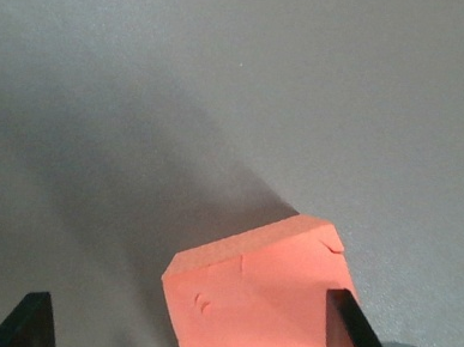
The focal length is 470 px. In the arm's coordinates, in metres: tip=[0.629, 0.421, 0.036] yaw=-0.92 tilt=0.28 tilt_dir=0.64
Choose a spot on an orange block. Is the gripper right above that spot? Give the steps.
Orange block: at (246, 292)
Where the gripper would land: (190, 298)
Error right in the image ≈ 0.019 m
Error up in the image ≈ 0.005 m
Image right, in the arm's axes = (cos(yaw), sin(yaw)) = (cos(-0.92), sin(-0.92)) = (0.606, -0.796)
Image up, in the arm's axes = (-sin(yaw), cos(yaw)) = (0.796, 0.606)
Move = error right × image right + error up × image up = 0.019 × (0.606, -0.796) + 0.005 × (0.796, 0.606) = (0.015, -0.012) m
New position = tip + move = (0.629, 0.421) + (0.015, -0.012) = (0.644, 0.409) m
Distance to move = √(0.015² + (-0.012)²) = 0.019 m
Lined up (within 0.02 m)? 0.019 < 0.02, so yes
